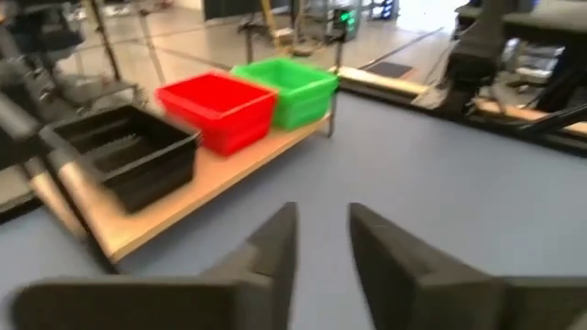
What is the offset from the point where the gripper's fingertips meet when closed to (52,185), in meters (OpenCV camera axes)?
(-0.192, -0.006, 0.110)

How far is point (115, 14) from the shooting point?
4190 millimetres

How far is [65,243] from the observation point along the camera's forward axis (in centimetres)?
34.7

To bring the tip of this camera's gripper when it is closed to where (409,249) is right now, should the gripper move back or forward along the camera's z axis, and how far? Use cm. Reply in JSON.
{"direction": "back", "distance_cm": 4.0}

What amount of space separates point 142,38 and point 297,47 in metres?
2.26

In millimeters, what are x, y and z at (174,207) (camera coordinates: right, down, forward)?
(-135, 44, 331)

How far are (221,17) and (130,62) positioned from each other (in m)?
2.29

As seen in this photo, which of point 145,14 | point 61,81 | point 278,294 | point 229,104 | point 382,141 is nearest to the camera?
point 278,294

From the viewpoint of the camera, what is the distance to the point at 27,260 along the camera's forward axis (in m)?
0.33

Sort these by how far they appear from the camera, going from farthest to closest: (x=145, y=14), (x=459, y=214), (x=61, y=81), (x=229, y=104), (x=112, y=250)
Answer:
1. (x=145, y=14)
2. (x=61, y=81)
3. (x=229, y=104)
4. (x=459, y=214)
5. (x=112, y=250)

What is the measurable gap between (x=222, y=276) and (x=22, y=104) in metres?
2.65

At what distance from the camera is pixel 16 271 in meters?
0.32

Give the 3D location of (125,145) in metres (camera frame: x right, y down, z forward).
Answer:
(-0.237, -0.032, 0.411)

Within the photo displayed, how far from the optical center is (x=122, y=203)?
30.7cm

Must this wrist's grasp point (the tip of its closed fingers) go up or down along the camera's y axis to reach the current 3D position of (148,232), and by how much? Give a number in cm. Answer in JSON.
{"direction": "down", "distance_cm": 4.7}

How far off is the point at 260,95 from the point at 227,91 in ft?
0.22

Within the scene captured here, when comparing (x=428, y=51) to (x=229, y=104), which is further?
(x=428, y=51)

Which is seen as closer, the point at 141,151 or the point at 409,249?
the point at 409,249

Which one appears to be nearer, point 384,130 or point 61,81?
point 384,130

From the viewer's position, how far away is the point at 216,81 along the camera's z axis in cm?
46.9

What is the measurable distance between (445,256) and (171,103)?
0.40 metres

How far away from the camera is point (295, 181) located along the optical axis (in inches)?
17.77

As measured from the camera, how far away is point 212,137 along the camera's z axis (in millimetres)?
386

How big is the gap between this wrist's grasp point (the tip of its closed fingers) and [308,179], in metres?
0.35

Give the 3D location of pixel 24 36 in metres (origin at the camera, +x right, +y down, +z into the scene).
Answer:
(-2.164, -1.052, 2.346)

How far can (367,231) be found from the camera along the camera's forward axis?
3.33 inches

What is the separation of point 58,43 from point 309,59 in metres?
2.67
